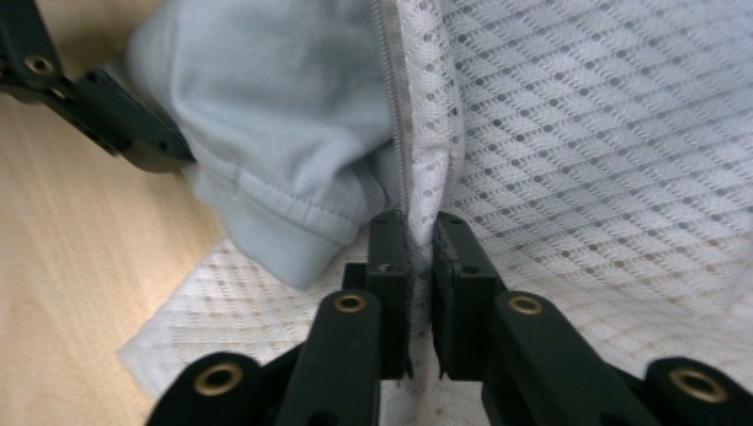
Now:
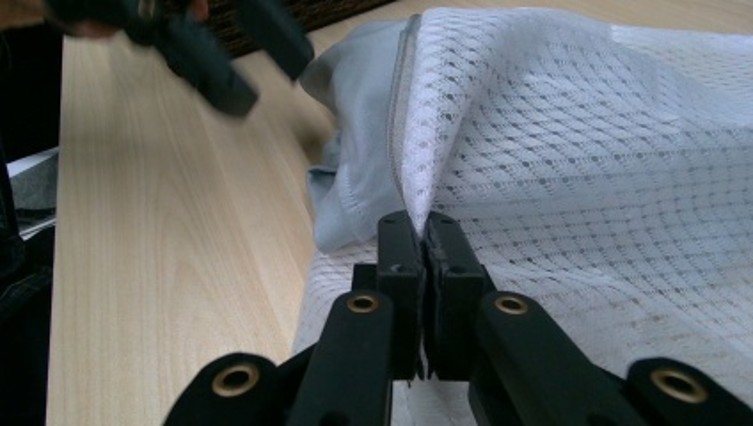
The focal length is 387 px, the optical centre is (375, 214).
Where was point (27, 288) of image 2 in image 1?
out of view
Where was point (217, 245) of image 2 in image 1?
[82, 267]
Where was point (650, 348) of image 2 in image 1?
hidden
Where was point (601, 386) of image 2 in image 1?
on the gripper
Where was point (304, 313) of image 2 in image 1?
hidden
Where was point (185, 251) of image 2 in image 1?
[28, 278]
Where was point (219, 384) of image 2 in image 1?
on the gripper
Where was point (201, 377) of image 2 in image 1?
on the gripper
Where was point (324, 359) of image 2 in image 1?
on the gripper
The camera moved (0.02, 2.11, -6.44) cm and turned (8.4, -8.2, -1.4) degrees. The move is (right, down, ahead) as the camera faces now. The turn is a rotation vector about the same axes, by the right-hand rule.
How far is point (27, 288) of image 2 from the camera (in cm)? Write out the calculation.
In image 1: out of view, so can't triangulate
Estimated depth ~ 28.5 cm
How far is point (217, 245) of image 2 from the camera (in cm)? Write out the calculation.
In image 1: (82, 267)
Lens distortion: small
Without the rotation = (82, 267) rotated by (-8.4, 8.2, 1.4) degrees = (153, 313)
Disparity in y = 313 - 245 = 68 px
Pixels from centre = 313 - 214 = 99 px
Depth = (focal length * move down - pixels from centre * move ahead) / disparity = (387 * 2.11 - 99 * (-6.44)) / 68 = (816.57 - (-637.56)) / 68 = 1454.13 / 68 = 21.4 cm
